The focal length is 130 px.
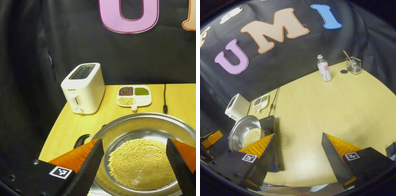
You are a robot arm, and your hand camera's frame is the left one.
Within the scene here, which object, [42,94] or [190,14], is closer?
[190,14]

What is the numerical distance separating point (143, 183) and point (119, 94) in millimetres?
435

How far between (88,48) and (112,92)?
0.909 ft

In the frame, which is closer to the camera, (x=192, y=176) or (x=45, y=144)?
(x=192, y=176)

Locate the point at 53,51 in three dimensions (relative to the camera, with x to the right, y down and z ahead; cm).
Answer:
(-27.2, -28.0, 64.4)

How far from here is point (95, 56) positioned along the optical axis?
0.603m

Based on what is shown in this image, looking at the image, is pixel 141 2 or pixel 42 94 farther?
pixel 42 94

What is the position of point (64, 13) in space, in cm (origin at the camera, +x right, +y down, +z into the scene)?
(-21.0, -46.1, 48.6)

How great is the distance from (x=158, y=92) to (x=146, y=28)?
34.4 cm

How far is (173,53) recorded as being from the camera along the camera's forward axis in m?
0.459

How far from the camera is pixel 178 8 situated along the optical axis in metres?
0.308

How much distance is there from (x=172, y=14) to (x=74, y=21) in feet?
1.477

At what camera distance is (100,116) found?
1.650 ft

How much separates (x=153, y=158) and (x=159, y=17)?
57.7cm

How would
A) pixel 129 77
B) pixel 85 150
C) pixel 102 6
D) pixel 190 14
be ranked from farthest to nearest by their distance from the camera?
pixel 129 77 > pixel 102 6 > pixel 190 14 > pixel 85 150

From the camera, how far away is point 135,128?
1.089ft

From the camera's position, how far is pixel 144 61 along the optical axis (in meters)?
0.540

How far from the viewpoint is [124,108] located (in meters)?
0.515

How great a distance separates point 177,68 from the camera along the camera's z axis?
503mm

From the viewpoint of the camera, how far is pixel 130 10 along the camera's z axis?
1.308 ft

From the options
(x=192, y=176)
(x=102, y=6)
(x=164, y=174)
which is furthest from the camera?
(x=102, y=6)

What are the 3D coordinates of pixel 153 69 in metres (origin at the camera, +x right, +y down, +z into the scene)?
(0.264, -0.158, 0.549)

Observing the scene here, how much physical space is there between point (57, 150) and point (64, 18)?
0.649 metres
